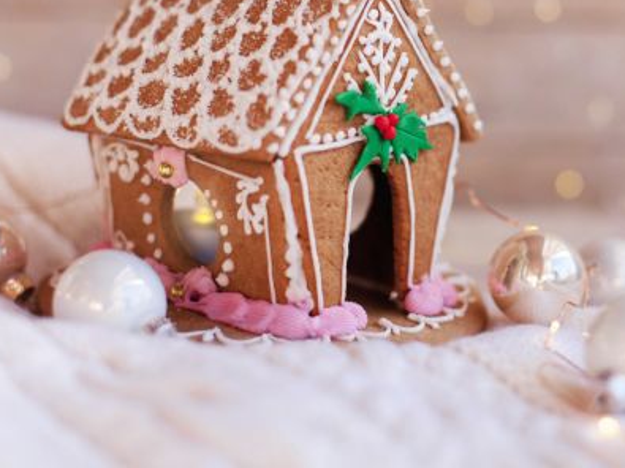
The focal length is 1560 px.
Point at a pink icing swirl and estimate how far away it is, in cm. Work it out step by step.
Pixel: (257, 309)
Endpoints: (146, 261), (363, 328)
Span in the image = √((363 - 146)² + (328 - 261)²) = 227 px
Real span ≈ 8.3 cm
Depth = focal length · real span / span in the image = 1560 · 8.3 / 227 = 57.0 cm
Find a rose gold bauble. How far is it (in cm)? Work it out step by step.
Pixel: (535, 277)
Endpoints: (489, 277), (586, 275)
Span in the image = √((586 - 489)² + (277 - 275)²) = 97 px
Real span ≈ 3.7 cm
Depth = focal length · real span / span in the image = 1560 · 3.7 / 97 = 59.5 cm
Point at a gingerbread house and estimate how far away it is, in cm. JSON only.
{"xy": [279, 116], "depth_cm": 54.2}
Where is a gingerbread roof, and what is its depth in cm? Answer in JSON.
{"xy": [241, 40], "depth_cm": 57.1}
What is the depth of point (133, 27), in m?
0.617
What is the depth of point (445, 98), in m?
0.600
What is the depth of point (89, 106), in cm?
60.7
